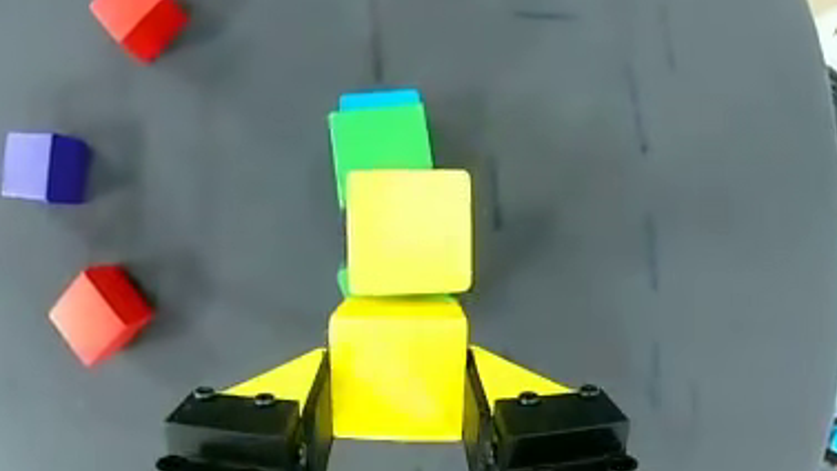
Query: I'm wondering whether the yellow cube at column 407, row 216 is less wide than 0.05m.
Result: yes
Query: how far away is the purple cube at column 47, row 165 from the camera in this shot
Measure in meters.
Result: 0.153m
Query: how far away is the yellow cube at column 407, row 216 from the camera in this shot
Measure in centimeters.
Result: 11.2cm
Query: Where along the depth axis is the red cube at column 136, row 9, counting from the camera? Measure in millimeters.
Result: 164mm
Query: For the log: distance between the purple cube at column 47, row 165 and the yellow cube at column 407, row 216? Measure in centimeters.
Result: 15.7cm
